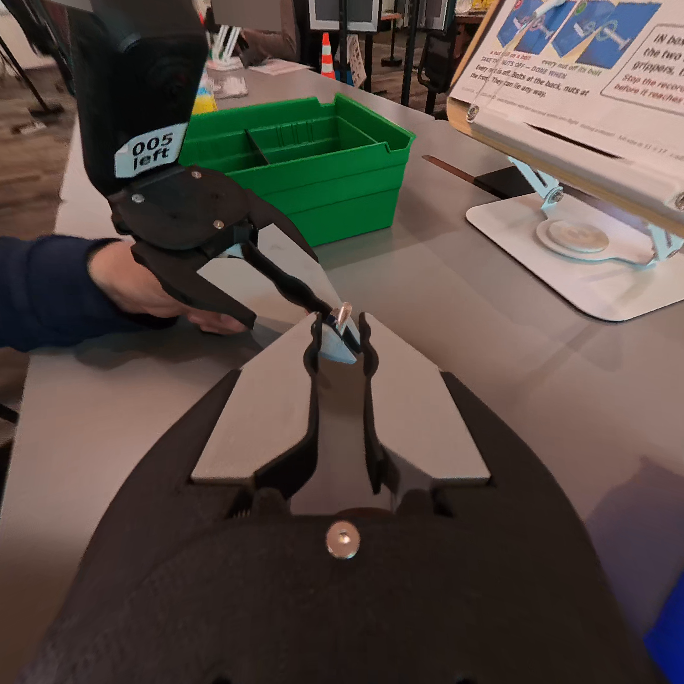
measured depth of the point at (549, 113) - 23 cm
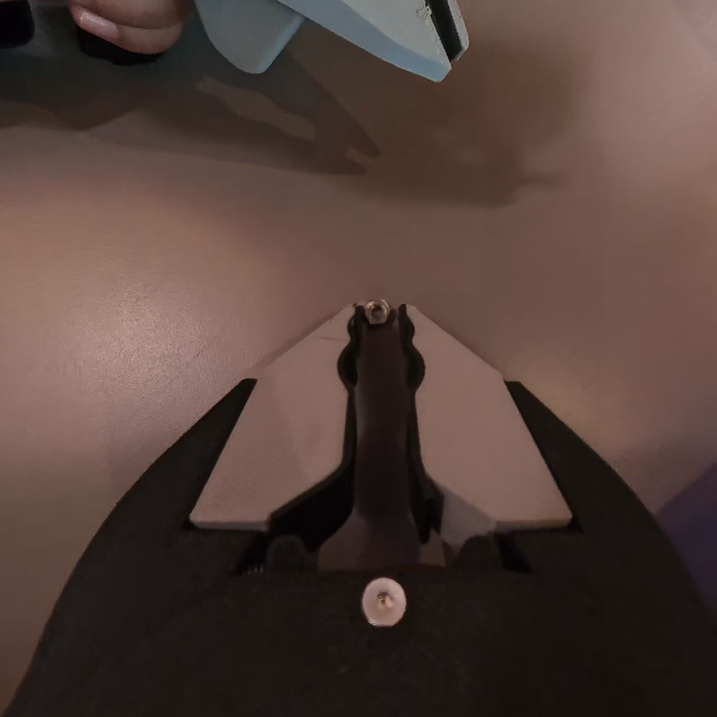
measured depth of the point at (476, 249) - 16 cm
